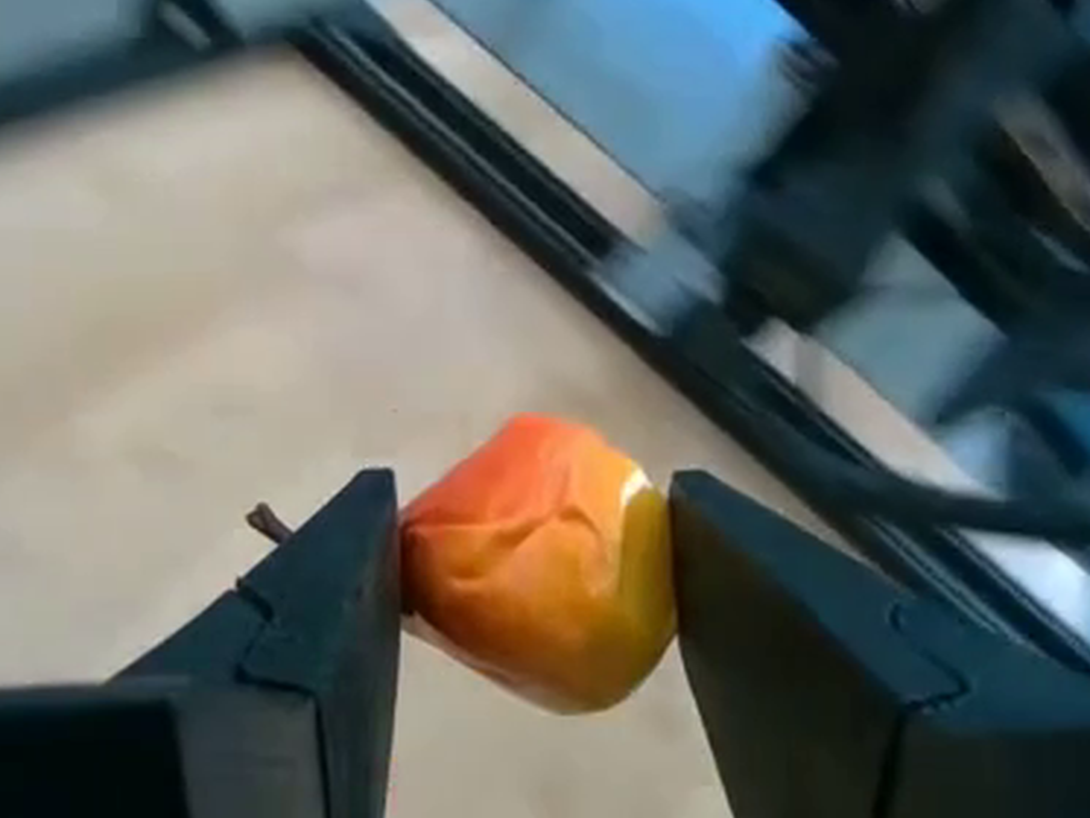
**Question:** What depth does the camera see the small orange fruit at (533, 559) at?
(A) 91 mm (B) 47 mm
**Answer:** A

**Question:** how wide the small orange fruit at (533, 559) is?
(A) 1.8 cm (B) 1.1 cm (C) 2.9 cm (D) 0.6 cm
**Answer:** C

